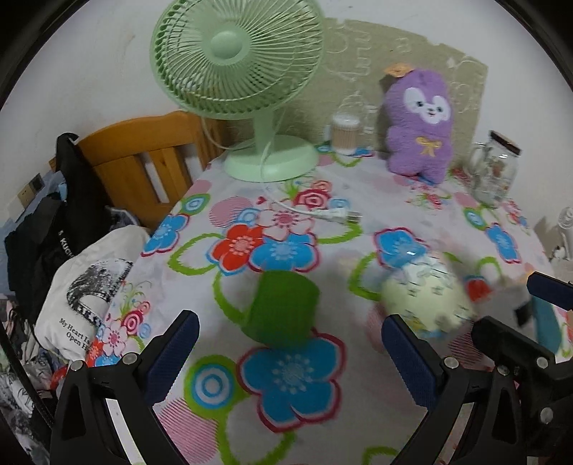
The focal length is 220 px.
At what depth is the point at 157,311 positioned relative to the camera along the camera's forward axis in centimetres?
19.2

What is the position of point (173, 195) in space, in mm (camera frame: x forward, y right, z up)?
(580, -344, 162)

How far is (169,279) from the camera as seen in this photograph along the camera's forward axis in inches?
8.60

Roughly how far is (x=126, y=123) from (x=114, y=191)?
1.006 ft

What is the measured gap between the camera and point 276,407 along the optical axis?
0.137 metres

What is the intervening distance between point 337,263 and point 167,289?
184mm

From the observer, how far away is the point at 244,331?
15.1cm

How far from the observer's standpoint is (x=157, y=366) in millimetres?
64

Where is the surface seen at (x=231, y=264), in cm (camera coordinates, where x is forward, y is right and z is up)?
(23.0, -6.1, -1.6)

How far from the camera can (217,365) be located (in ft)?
0.525

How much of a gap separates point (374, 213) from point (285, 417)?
25.5cm

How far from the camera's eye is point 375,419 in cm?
12.3

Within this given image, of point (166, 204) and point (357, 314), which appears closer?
point (357, 314)

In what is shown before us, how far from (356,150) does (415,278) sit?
1.162 feet

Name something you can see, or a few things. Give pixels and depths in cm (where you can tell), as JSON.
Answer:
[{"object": "mint green fan", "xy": [236, 57]}, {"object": "wooden chair", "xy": [143, 157], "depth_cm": 50.0}, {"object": "white printed bag", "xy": [86, 286]}, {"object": "green cup", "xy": [283, 309], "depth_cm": 14.4}]

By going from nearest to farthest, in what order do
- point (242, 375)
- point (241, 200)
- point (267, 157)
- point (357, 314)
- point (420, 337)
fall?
point (420, 337), point (242, 375), point (357, 314), point (241, 200), point (267, 157)

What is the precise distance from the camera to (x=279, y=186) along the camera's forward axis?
1.064ft

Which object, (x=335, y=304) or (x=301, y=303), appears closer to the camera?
(x=301, y=303)
